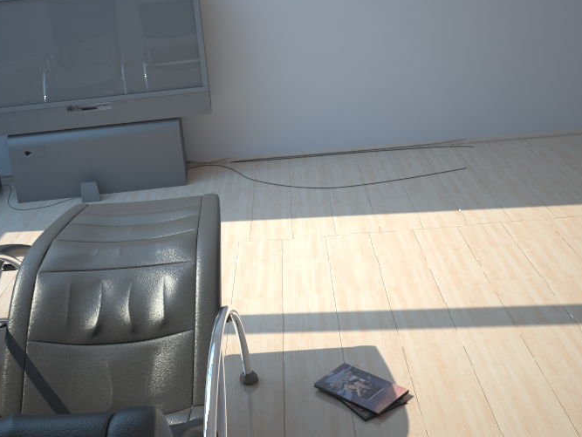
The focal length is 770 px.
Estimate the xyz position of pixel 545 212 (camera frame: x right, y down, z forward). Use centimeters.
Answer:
(147, -4, 456)

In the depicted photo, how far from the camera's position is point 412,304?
3.64 meters

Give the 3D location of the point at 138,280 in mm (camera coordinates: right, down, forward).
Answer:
(-522, 212, 2633)

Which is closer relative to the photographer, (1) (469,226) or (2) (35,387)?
(2) (35,387)

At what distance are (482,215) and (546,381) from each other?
67.0 inches

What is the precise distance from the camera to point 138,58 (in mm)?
5237

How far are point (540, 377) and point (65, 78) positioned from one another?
369cm

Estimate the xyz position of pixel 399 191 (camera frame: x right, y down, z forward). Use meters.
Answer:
(0.70, -0.18, 5.07)

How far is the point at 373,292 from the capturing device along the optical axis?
12.4 feet

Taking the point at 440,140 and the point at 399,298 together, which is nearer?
the point at 399,298

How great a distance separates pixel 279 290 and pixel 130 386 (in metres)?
1.52

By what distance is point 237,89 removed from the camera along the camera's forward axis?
18.9ft

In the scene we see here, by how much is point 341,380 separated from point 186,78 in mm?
2924

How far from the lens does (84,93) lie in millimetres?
5283

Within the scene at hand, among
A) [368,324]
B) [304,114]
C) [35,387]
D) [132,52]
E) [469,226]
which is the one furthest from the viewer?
[304,114]

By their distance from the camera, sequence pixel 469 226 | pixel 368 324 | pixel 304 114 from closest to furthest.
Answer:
pixel 368 324 → pixel 469 226 → pixel 304 114

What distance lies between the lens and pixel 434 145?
5.95 meters

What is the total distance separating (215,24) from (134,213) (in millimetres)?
2846

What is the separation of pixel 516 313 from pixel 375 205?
5.03ft

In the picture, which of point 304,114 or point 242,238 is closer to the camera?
point 242,238

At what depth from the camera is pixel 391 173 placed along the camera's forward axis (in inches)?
214

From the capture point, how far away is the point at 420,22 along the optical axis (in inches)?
221

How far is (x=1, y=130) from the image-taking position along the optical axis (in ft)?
17.4
